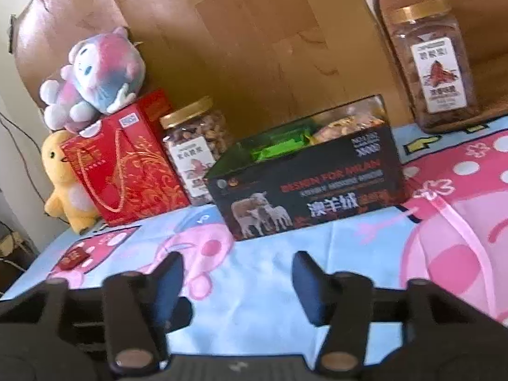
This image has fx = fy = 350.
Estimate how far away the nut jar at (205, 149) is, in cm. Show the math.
Physical span: about 10.1 cm
Edge pixels: (173, 165), (232, 137)
Span in pixels = sqrt((232 - 173)^2 + (165 - 137)^2) = 65 px
Depth = focal length * physical span / span in pixels = 350 * 10.1 / 65 = 54.4 cm
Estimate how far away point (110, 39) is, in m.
0.554
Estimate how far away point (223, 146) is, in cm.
52.4
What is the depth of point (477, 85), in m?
0.423
